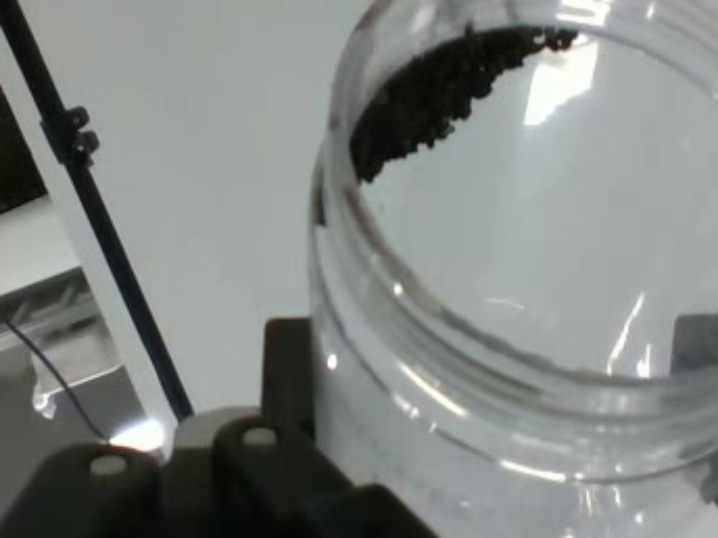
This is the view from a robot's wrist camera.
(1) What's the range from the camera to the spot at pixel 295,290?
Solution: 46 inches
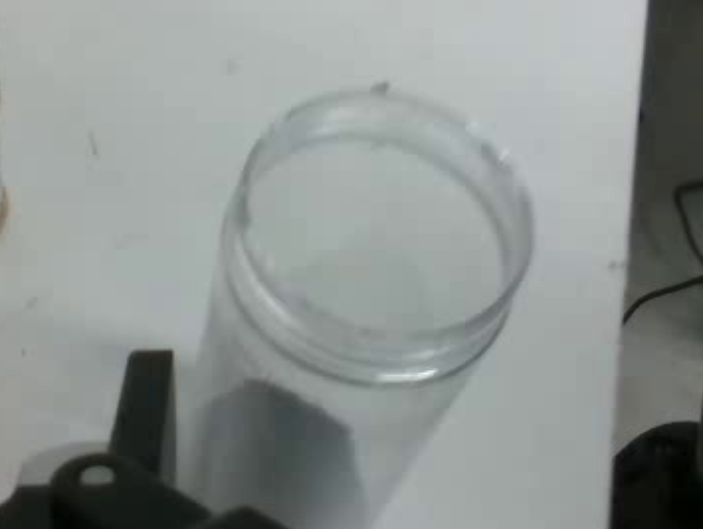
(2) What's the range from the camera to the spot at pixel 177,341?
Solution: 16 inches
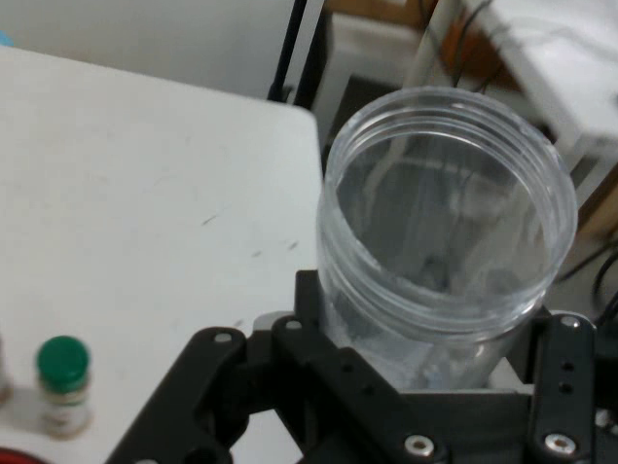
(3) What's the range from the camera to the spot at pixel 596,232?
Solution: 71 inches
